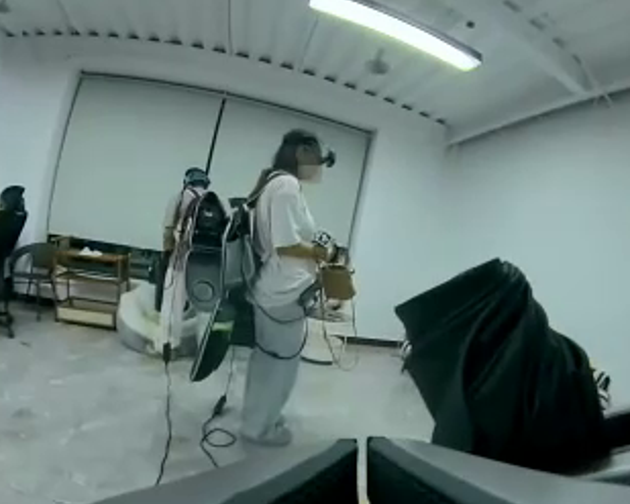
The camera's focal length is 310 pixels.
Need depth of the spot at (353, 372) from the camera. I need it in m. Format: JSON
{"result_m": 2.585}

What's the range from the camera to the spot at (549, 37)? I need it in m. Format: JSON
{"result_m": 1.593}

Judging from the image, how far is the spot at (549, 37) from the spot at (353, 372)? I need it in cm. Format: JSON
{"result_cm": 308.4}

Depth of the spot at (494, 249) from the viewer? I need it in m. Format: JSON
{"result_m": 2.668}

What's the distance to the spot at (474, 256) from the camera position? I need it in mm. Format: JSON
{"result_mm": 2937}

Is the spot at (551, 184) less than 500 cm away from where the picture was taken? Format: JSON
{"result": true}

